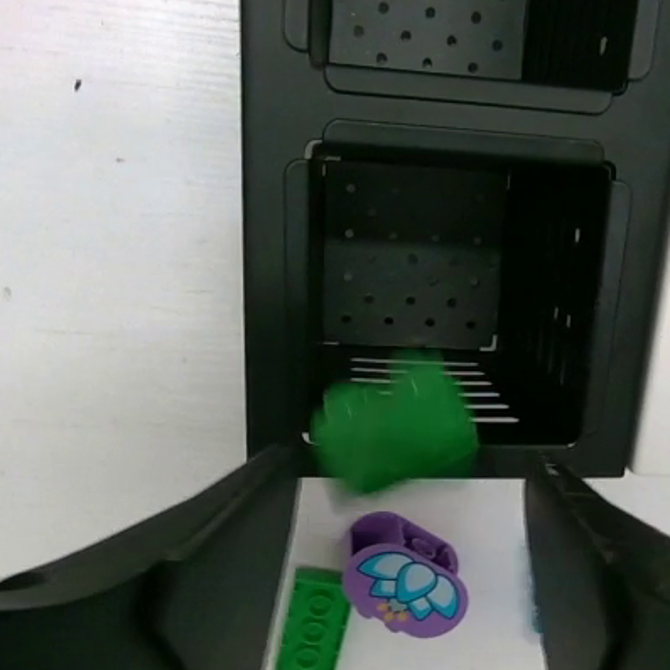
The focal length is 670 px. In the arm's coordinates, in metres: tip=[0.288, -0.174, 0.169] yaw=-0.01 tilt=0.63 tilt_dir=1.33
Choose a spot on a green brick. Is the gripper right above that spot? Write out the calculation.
Green brick: at (318, 611)
Where the gripper would land: (377, 363)
Offset right in the picture ≈ -0.030 m
Offset up in the picture ≈ -0.142 m
Picture right, in the arm's axes = (cos(yaw), sin(yaw)) = (cos(-0.01), sin(-0.01)) = (1.000, -0.010)
Picture up, in the arm's axes = (-sin(yaw), cos(yaw)) = (0.010, 1.000)
Move = offset right × picture right + offset up × picture up = -0.030 × (1.000, -0.010) + (-0.142) × (0.010, 1.000) = (-0.031, -0.142) m
Target = tip + move = (0.288, -0.174) + (-0.031, -0.142) = (0.257, -0.316) m
Distance to move = √((-0.031)² + (-0.142)²) = 0.145 m
Lined up (within 0.02 m)? 0.145 ≥ 0.02, so no
